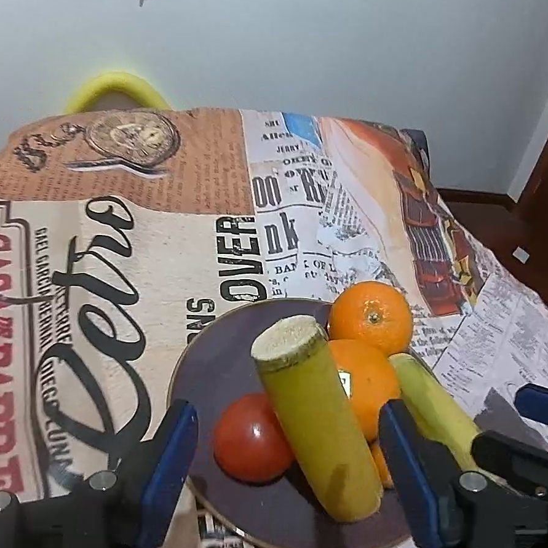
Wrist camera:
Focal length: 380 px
Prompt: How far away does the stalk at pixel (317, 420) sit from the point where this was shot, in millimetres?
Response: 167 mm

Prompt: Width of the stalk at pixel (317, 420) please. Give it in millimetres.
Response: 35 mm

Prompt: Camera distance of the tomato at pixel (252, 437), in millimetres?
Response: 183 mm

